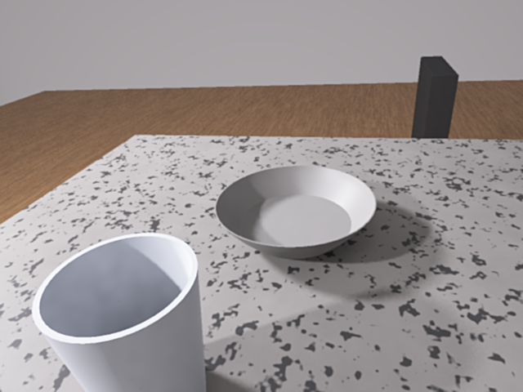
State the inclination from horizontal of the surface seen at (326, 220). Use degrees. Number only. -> 0
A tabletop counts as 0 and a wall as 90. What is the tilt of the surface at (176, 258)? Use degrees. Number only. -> 85
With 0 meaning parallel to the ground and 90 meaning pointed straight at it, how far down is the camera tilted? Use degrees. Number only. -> 29
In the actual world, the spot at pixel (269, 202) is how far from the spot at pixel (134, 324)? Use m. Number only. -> 0.191
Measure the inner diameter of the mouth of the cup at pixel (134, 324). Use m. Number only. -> 0.066
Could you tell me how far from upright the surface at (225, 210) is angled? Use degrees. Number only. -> 37
